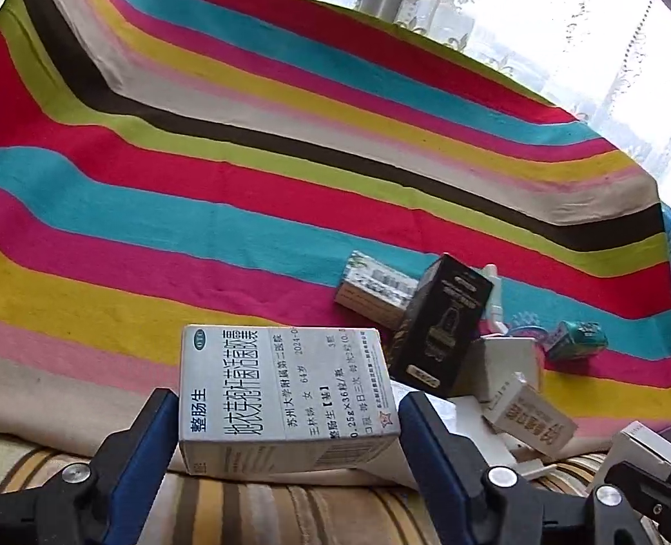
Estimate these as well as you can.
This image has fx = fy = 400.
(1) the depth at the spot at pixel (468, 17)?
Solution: 57.3 centimeters.
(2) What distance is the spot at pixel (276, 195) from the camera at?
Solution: 34.2 centimeters.
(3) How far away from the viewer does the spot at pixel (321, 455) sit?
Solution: 10.9 centimeters.
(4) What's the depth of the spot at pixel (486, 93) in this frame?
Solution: 62.1 centimeters.
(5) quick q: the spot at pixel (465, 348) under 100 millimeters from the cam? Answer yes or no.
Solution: No.
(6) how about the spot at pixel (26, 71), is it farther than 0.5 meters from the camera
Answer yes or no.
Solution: No.
